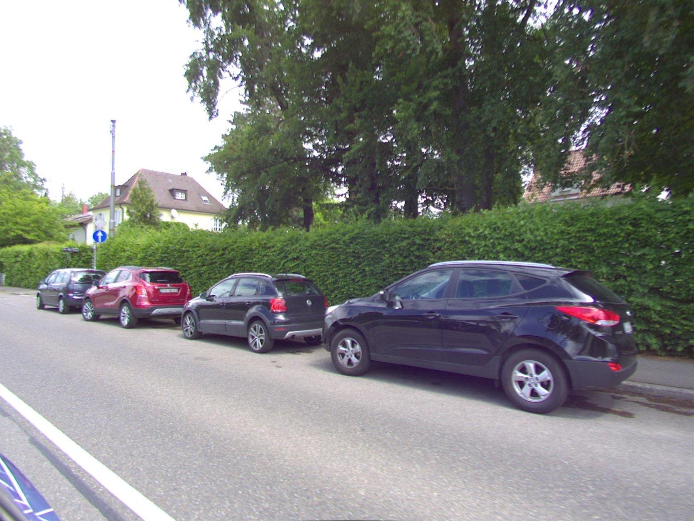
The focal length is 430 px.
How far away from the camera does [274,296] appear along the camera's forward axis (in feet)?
26.5

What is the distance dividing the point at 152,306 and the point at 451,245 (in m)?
7.93

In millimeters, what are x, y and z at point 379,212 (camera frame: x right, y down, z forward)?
(1243, -1766, 16414)

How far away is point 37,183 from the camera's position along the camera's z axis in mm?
65493

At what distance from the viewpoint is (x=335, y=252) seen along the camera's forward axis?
11.8 m

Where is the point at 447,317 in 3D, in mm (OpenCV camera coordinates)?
(1246, 685, 5330)

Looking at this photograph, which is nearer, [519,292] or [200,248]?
[519,292]

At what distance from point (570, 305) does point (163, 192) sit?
4658cm

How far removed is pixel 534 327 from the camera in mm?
4736

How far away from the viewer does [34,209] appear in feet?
143

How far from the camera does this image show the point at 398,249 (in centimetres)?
1048

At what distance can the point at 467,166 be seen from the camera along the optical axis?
12507 millimetres

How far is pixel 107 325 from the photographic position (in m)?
12.9

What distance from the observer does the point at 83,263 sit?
28.8 metres

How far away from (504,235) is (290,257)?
636 centimetres

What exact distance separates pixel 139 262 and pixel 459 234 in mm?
15185

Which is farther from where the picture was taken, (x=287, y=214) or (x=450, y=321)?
(x=287, y=214)

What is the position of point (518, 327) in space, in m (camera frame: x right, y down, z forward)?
(1.91, 0.72, 4.80)

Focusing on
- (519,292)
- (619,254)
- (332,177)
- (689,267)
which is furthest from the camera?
(332,177)

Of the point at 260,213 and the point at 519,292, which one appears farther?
the point at 260,213

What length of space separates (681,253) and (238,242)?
39.5ft

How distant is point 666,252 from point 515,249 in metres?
2.45

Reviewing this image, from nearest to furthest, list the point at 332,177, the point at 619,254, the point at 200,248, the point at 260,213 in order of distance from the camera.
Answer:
1. the point at 619,254
2. the point at 200,248
3. the point at 332,177
4. the point at 260,213
